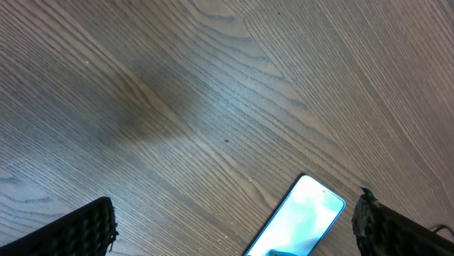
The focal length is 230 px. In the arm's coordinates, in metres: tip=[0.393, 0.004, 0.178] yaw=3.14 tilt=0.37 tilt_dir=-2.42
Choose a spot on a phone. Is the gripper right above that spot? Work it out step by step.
Phone: at (306, 213)
Spot straight below the gripper: (182, 124)
Error right in the image ~ 0.177 m
Error up in the image ~ -0.144 m
Image right, in the arm's axes = (cos(yaw), sin(yaw)) = (cos(3.14), sin(3.14)) = (-1.000, 0.002)
Image up, in the arm's axes = (-sin(yaw), cos(yaw)) = (-0.002, -1.000)
Move = error right * image right + error up * image up = 0.177 * (-1.000, 0.002) + (-0.144) * (-0.002, -1.000) = (-0.177, 0.144) m
Target = tip + move = (0.393, 0.004) + (-0.177, 0.144) = (0.216, 0.148) m
Length of the move = sqrt((-0.177)**2 + 0.144**2) = 0.228 m
Lined up (within 0.02 m)? 0.228 >= 0.02, so no
